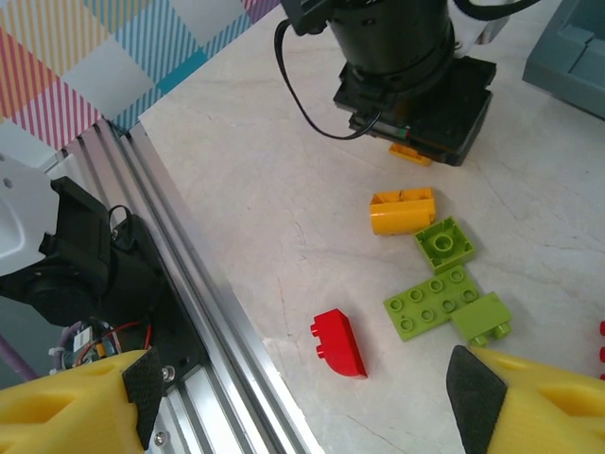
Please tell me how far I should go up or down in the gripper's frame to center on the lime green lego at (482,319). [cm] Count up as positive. -8.0
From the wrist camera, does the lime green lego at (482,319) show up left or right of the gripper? right
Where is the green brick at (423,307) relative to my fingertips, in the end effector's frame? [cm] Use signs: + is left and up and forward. [-8.7, -9.6, 14.6]
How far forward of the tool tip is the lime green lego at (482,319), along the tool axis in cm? 11.5
